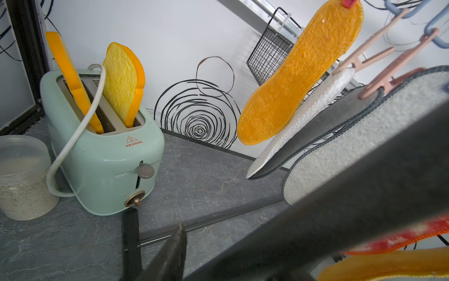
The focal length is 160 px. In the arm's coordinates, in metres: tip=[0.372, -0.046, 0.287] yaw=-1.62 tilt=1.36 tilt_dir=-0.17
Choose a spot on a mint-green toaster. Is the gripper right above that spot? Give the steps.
Mint-green toaster: pixel (110, 167)
Where the gripper would land: below the image
Gap right in the image ≈ -0.106 m
Gap up in the image ≈ 0.106 m
Image right, in the arm's axes = (cos(yaw), sin(yaw)) = (cos(-1.62), sin(-1.62)) = (-0.049, -0.999)
Image up, in the arm's axes = (-sin(yaw), cos(yaw)) = (0.999, -0.049)
Move = gap right × image right + gap up × image up = -0.106 × (-0.049, -0.999) + 0.106 × (0.999, -0.049) = (0.111, 0.101) m
Goal = tip + move = (0.372, -0.046) + (0.111, 0.101) = (0.483, 0.055) m
Distance to move = √(0.111² + 0.101²) = 0.150 m
Lined up (within 0.02 m)? 0.150 ≥ 0.02, so no
